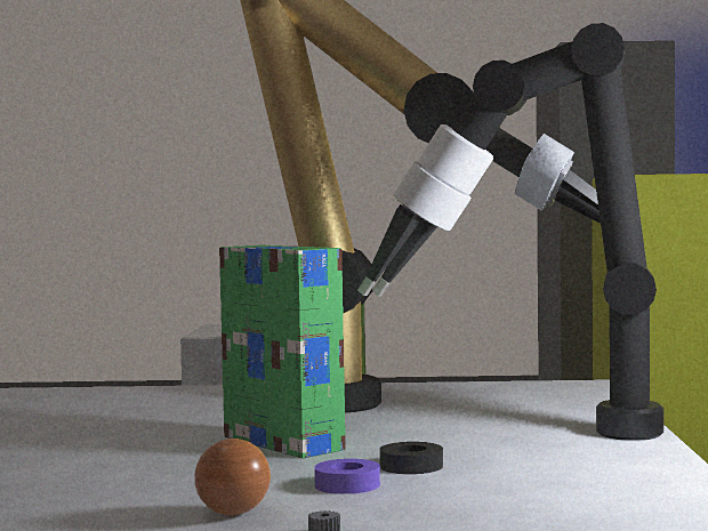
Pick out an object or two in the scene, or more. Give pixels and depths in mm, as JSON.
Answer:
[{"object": "gear", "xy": [323, 524], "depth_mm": 916}, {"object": "ball", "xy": [232, 476], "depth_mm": 961}]

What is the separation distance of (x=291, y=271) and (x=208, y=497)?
1.006ft

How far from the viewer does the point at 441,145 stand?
1.280 metres

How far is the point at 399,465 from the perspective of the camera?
1124mm

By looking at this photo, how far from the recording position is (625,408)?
1.259 metres

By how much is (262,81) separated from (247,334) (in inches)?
15.03

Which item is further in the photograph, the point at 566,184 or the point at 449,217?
the point at 566,184

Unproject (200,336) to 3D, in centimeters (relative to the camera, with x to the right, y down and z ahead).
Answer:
(-38.7, 17.8, 283.3)

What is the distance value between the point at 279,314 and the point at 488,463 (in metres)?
0.275

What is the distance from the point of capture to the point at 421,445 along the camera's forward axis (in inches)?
45.81

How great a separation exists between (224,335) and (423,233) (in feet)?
0.869

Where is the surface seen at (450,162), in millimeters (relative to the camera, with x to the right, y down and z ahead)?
(110, -117, 1274)

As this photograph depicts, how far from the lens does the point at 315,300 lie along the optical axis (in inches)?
47.41

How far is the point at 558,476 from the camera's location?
1097 millimetres

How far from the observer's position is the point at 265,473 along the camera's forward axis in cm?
98.0

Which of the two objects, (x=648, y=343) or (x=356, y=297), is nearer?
(x=648, y=343)

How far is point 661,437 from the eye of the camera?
1260 mm
